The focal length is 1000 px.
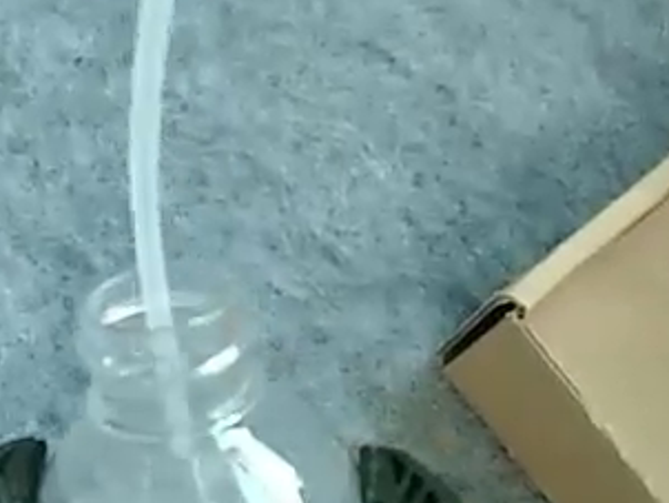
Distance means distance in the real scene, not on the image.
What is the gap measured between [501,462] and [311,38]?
0.381 ft

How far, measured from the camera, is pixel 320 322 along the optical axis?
23.0 centimetres

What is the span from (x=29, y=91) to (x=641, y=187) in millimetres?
139

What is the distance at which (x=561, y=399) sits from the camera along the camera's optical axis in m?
0.199

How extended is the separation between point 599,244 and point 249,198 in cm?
8.0

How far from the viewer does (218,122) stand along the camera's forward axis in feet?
0.802

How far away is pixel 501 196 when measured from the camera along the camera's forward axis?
0.842 feet

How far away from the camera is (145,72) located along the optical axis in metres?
0.240

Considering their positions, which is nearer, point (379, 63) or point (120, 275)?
point (120, 275)

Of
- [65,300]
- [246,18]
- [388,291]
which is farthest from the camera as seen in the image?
[246,18]

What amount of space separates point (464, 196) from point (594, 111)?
0.048m

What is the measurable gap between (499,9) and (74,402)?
0.157m

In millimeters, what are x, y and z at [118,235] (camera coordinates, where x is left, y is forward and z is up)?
(49, 226, 4)

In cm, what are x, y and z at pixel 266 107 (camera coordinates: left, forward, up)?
(1.7, 25.0, 3.6)

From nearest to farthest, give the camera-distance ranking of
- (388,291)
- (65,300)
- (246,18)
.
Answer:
(65,300) → (388,291) → (246,18)

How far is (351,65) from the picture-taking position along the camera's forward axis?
0.261 meters

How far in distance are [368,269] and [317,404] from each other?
0.036 m

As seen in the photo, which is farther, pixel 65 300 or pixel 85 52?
pixel 85 52

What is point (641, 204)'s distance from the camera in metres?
0.214

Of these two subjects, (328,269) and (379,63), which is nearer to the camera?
(328,269)

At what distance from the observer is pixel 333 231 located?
0.240 metres

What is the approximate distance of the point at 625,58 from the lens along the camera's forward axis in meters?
0.285

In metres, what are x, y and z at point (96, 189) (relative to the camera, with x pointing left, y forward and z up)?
(0.055, 0.229, 0.015)
